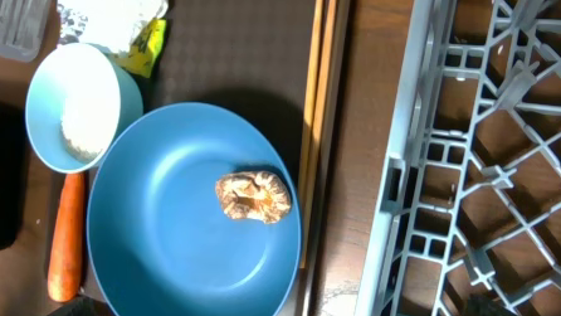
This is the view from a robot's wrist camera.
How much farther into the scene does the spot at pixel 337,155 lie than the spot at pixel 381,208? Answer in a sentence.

From the viewpoint, the spot at pixel 337,155 is farther than the spot at pixel 381,208 by approximately 11 centimetres.

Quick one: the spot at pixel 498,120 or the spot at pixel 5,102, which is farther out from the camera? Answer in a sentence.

Between the spot at pixel 5,102 and the spot at pixel 498,120, the one lying at greater depth is the spot at pixel 5,102.

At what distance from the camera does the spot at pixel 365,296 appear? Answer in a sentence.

The spot at pixel 365,296 sits 22 centimetres from the camera.

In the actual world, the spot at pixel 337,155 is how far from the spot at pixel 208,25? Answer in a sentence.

The actual distance between the spot at pixel 337,155 and the spot at pixel 208,25 is close to 17 centimetres.

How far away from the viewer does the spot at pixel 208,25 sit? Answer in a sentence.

From the lens, the spot at pixel 208,25 is about 38 centimetres away.

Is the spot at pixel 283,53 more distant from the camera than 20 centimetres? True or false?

True.

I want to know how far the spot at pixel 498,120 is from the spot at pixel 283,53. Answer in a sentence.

distance from the spot at pixel 498,120 to the spot at pixel 283,53 is roughly 18 centimetres

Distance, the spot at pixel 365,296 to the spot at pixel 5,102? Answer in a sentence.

The distance from the spot at pixel 365,296 to the spot at pixel 5,102 is 45 centimetres.

